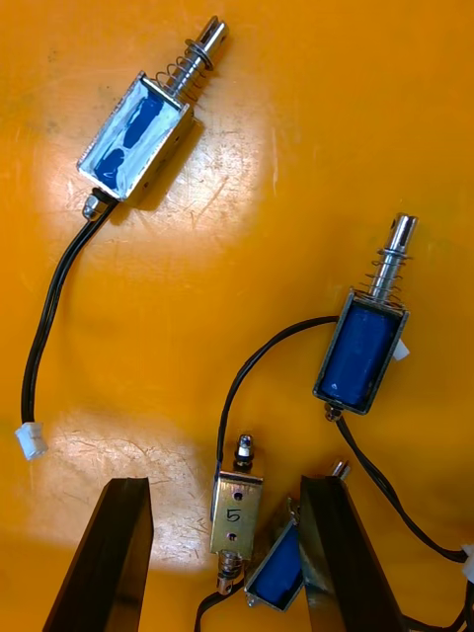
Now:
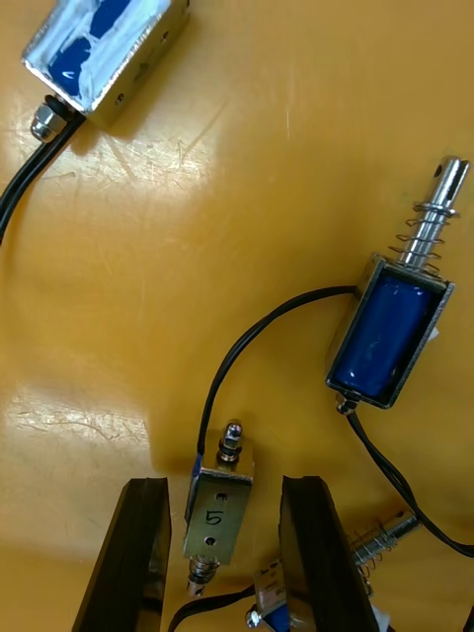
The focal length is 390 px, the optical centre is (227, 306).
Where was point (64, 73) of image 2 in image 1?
[106, 174]
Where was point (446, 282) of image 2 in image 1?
[403, 311]
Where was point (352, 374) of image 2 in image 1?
[334, 387]
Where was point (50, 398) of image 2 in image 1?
[97, 418]
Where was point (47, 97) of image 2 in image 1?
[94, 189]
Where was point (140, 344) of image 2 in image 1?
[168, 370]
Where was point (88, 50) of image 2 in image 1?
[122, 157]
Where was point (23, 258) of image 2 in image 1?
[75, 305]
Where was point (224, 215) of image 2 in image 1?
[229, 265]
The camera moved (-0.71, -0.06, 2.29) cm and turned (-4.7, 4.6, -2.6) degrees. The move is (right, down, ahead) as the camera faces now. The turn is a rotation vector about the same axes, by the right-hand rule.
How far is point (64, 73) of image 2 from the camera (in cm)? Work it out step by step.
Same point in image 1: (106, 174)
Lens distortion: small
Corrected for the turn = (106, 174) rotated by (4.7, -4.6, 2.6) degrees = (73, 126)
Parallax in y = 126 - 73 = 53 px
Pixels from centre = 126 - 306 = -180 px
Depth = (focal length * move down - pixels from centre * move ahead) / parallax = (390 * (-0.06) - (-180) * 2.29) / 53 = (-23.4 - (-412.2)) / 53 = 388.8 / 53 = 7.3 cm
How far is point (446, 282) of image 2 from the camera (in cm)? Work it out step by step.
Same point in image 1: (403, 311)
Lens distortion: small
Corrected for the turn = (403, 311) rotated by (4.7, -4.6, 2.6) degrees = (367, 286)
Parallax in x = 367 - 446 = -79 px
Pixels from centre = 367 - 227 = 140 px
Depth = (focal length * move right - pixels from centre * move ahead) / parallax = (390 * (-0.71) - 140 * 2.29) / (-79) = (-276.9 - 320.6) / (-79) = -597.5 / (-79) = 7.6 cm
